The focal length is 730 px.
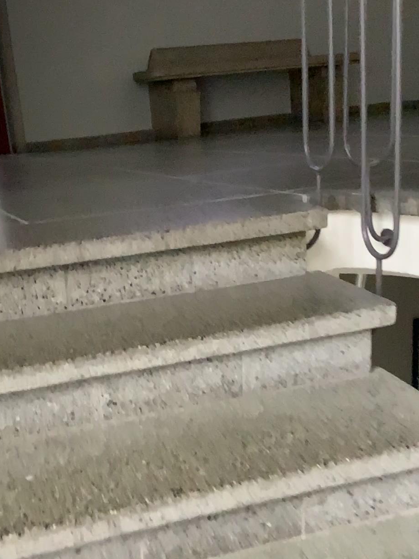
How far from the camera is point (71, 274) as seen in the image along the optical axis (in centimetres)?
169

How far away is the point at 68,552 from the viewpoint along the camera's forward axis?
3.83 feet

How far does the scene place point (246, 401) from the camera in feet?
5.00

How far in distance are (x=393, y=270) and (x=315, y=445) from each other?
672 mm

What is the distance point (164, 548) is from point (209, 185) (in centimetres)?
139

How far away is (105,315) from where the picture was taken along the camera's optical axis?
1642 mm

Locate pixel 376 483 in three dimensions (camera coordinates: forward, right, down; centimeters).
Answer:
(136, 31, 38)

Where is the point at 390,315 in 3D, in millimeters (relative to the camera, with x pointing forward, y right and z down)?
(1636, 397, 80)

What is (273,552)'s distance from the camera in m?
1.29

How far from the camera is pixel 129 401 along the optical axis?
146 cm

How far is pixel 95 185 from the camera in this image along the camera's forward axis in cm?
261

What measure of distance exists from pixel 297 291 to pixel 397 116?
0.47 metres

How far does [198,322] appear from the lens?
5.31 feet

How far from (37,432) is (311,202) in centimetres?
108

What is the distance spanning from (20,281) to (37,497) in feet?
1.94

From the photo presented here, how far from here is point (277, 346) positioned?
1.53 metres

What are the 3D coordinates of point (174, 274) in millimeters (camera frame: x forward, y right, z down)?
(1767, -84, -12)
